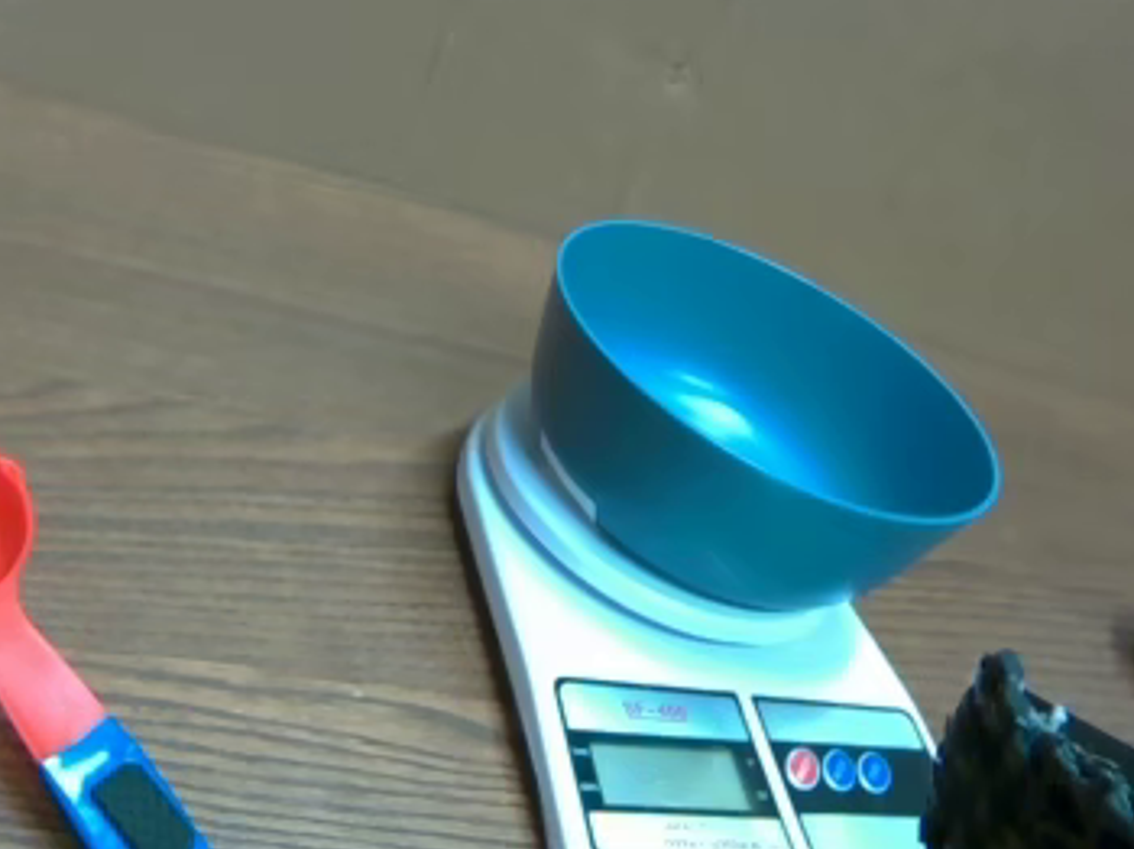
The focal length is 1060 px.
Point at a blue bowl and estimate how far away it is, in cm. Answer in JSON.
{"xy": [694, 358], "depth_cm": 44.8}
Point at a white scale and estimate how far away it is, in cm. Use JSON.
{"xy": [730, 746], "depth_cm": 32.2}
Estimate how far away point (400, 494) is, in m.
0.40
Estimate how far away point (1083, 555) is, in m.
0.57
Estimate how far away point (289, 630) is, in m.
0.32
